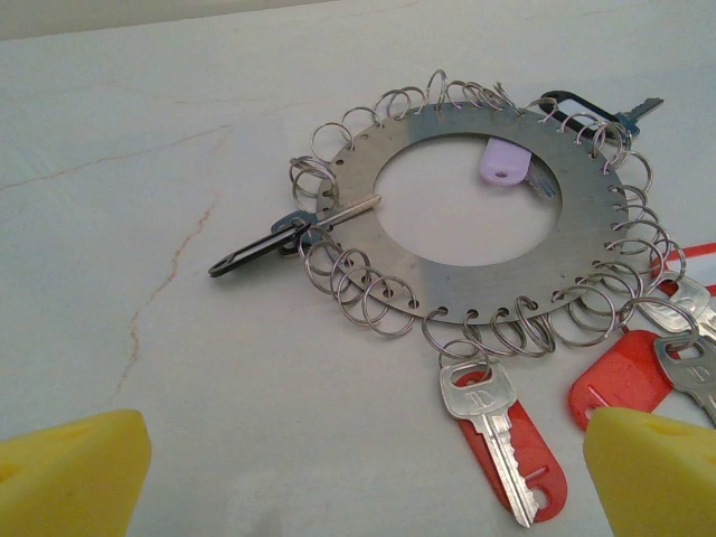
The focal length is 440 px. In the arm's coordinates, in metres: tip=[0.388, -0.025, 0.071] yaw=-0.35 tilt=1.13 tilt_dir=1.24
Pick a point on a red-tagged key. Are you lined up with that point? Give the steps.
Red-tagged key: pixel (628, 379)
Where the gripper would land if lowered straight down: (375, 491)
Gap right in the image: about 0.087 m
Gap up in the image: about 0.033 m
Image right, in the arm's axes = (cos(yaw), sin(yaw)) = (cos(-0.35), sin(-0.35)) = (0.939, -0.343)
Image up, in the arm's axes = (-sin(yaw), cos(yaw)) = (0.343, 0.939)
Move = gap right * image right + gap up * image up = 0.087 * (0.939, -0.343) + 0.033 * (0.343, 0.939) = (0.093, 0.001) m
New position = tip + move = (0.388, -0.025) + (0.093, 0.001) = (0.481, -0.024) m
Length of the move = sqrt(0.093^2 + 0.001^2) = 0.093 m
Lined up (within 0.02 m)? 0.093 >= 0.02, so no
